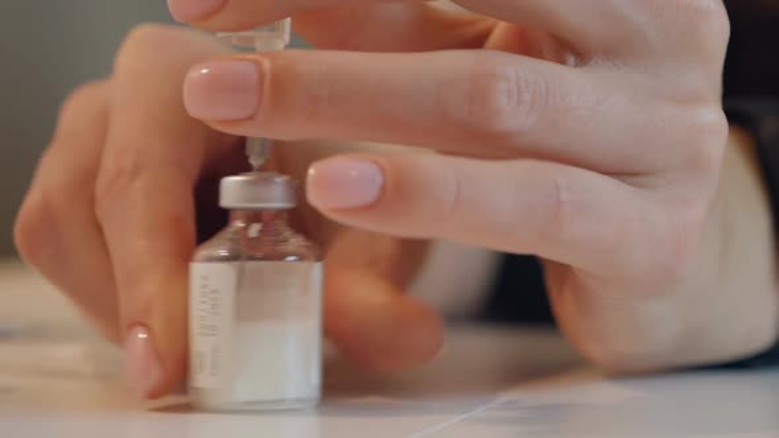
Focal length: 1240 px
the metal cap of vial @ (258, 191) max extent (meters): 0.013
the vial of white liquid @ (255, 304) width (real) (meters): 0.023
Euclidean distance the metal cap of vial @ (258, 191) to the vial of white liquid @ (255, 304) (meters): 0.020
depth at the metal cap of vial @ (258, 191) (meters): 0.220
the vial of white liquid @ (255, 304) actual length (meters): 0.042
